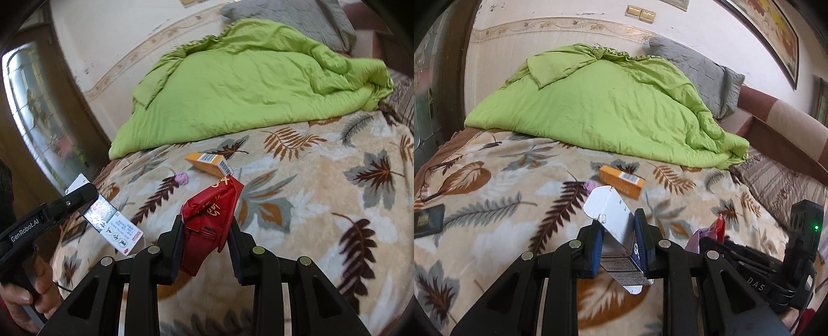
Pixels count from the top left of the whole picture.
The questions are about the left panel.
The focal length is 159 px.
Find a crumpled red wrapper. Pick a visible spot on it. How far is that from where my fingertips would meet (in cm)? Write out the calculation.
Where the fingertips would meet: pixel (205, 222), depth ≈ 12.9 cm
Crumpled red wrapper: pixel (209, 207), depth ≈ 10.4 cm
Ahead = object depth − fingertip depth = 10.4 − 12.9 = -2.5 cm
Right of the fingertips ≈ 0.3 cm
Down from the fingertips ≈ -1.8 cm
Total distance = √(ahead² + right² + down²) = √((-2.5)² + 0.3² + (-1.8)²) = 3.1 cm
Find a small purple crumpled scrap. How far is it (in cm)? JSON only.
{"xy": [181, 178], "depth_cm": 36.9}
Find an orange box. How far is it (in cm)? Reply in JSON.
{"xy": [209, 162], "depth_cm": 28.7}
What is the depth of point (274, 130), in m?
0.378
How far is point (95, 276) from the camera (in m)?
0.051
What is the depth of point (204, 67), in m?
0.504
